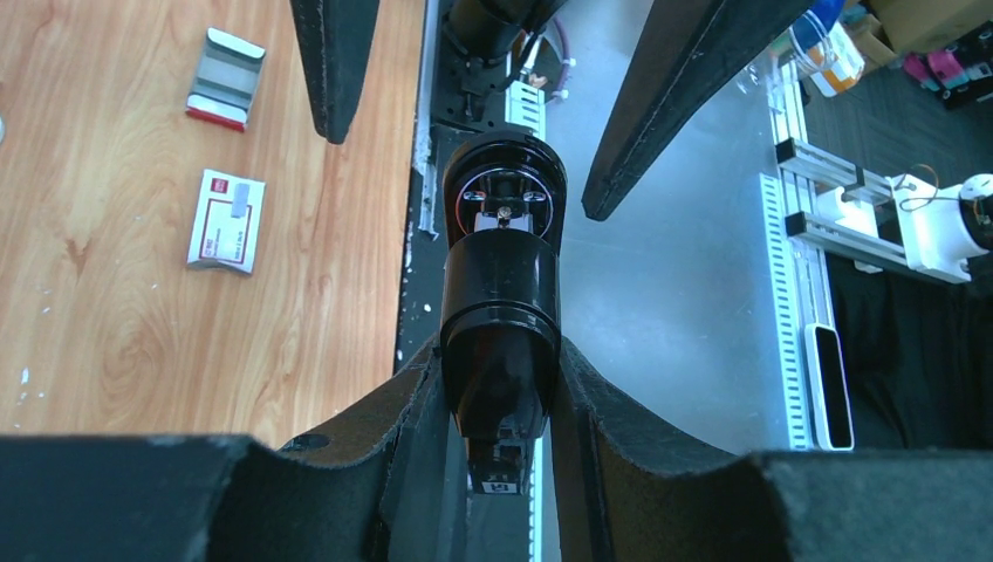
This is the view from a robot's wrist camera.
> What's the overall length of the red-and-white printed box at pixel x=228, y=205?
Looks like 6.5cm.
